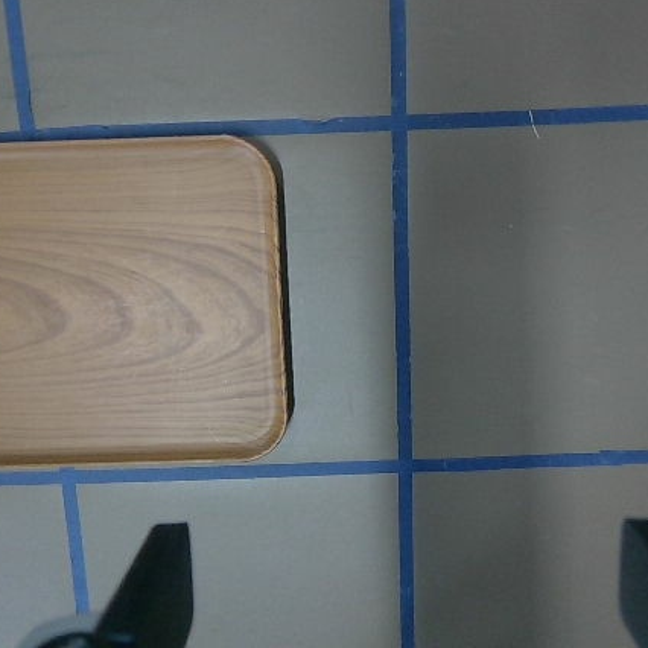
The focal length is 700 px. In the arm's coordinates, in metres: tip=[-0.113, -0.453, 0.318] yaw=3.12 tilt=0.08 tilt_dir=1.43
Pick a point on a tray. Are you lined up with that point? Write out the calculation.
Tray: at (70, 298)
Where the gripper would land: (369, 285)
Offset right in the image ≈ -0.203 m
Offset up in the image ≈ -0.008 m
Image right, in the arm's axes = (cos(yaw), sin(yaw)) = (cos(3.12), sin(3.12)) = (-1.000, 0.022)
Image up, in the arm's axes = (-sin(yaw), cos(yaw)) = (-0.022, -1.000)
Move = offset right · image right + offset up · image up = -0.203 · (-1.000, 0.022) + (-0.008) · (-0.022, -1.000) = (0.203, 0.004) m
Goal = tip + move = (-0.113, -0.453) + (0.203, 0.004) = (0.090, -0.449) m
Distance to move = √(0.203² + 0.004²) = 0.203 m
Lined up (within 0.02 m)? 0.203 ≥ 0.02, so no
